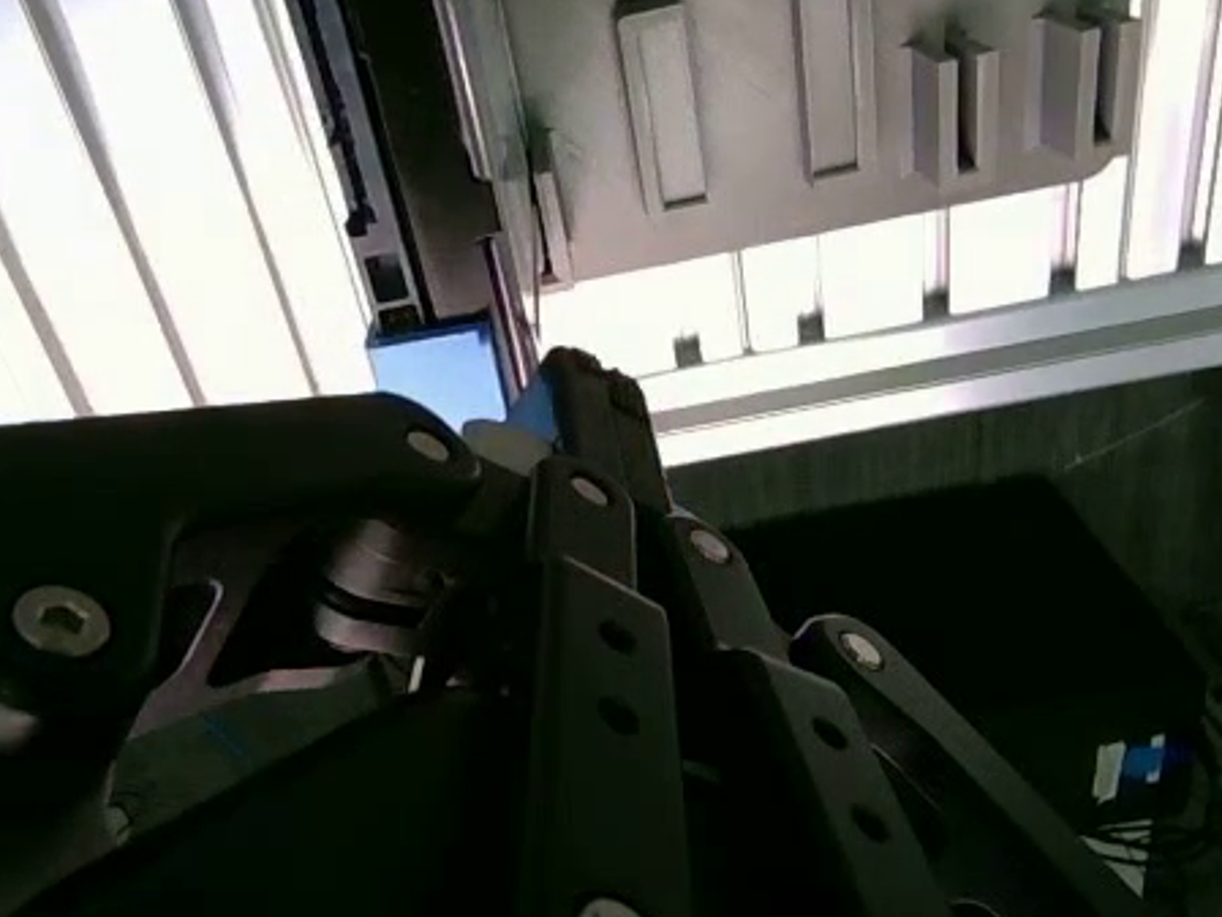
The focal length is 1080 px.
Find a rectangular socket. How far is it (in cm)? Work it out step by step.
Pixel: (651, 23)
Opposite edges: (650, 0), (673, 208)
Size in pixels = sqrt((673 - 650)^2 + (208 - 0)^2) = 209 px
True size: about 5.6 cm
Depth = focal length * true size / size in pixels = 1080 * 5.6 / 209 = 28.9 cm
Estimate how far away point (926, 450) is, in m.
1.296
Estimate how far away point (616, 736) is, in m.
0.083
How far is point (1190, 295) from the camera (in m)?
0.339
